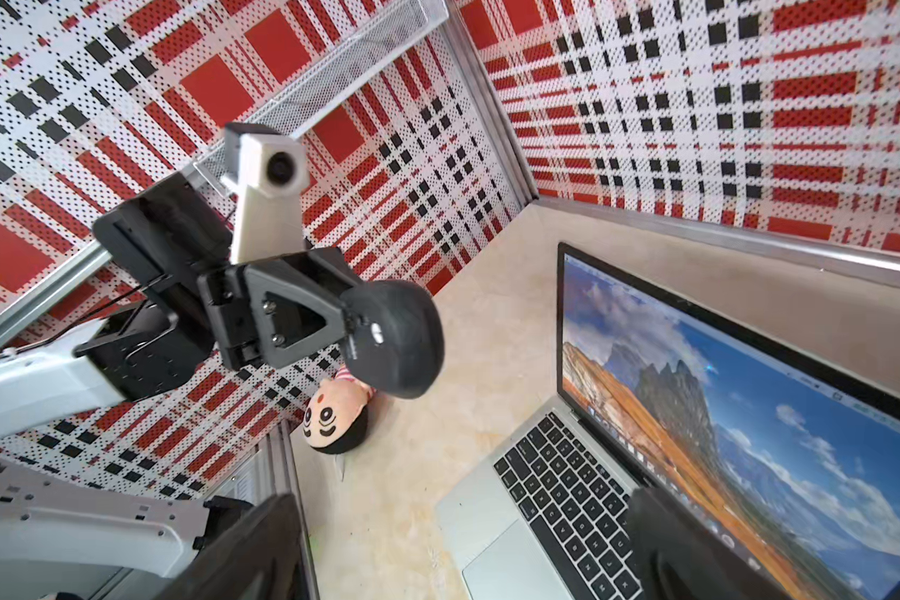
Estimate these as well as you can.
Is the laptop less than 9.8 cm from the gripper's fingertips? Answer in JSON.
Answer:
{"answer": false}
